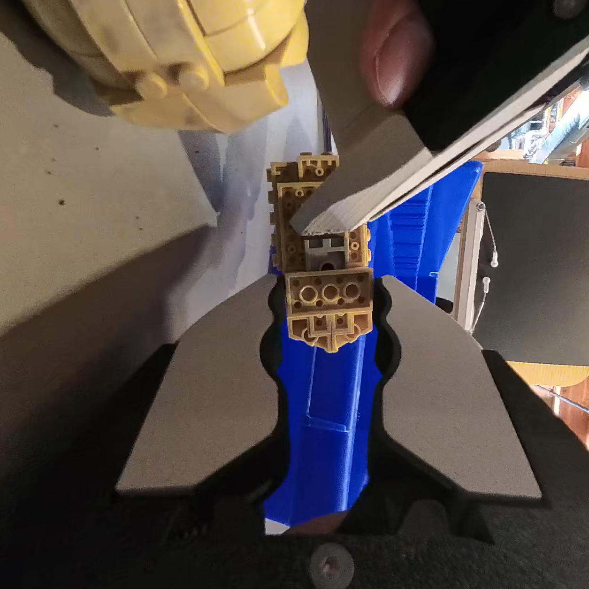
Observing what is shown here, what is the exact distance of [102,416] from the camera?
78 mm

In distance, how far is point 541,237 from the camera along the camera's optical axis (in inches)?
21.61

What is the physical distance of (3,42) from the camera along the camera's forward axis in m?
0.072

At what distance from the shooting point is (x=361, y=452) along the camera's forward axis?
1.110ft

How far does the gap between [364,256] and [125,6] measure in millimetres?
101

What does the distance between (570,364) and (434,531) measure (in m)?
0.663

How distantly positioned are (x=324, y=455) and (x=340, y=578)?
137mm

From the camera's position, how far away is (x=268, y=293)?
0.378ft

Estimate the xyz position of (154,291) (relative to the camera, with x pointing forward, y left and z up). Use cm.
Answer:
(11.4, 3.9, 0.1)

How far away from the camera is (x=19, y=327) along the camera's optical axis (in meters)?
0.078

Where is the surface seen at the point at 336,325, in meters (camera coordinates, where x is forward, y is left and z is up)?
(0.141, -0.017, -0.012)

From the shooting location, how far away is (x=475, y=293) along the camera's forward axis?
557 millimetres

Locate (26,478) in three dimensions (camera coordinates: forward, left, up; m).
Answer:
(0.081, 0.053, -0.037)

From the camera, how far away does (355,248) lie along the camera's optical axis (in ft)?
0.465

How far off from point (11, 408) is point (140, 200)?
2.20 inches

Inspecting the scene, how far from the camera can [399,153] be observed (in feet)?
0.324

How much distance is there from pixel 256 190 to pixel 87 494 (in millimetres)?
137
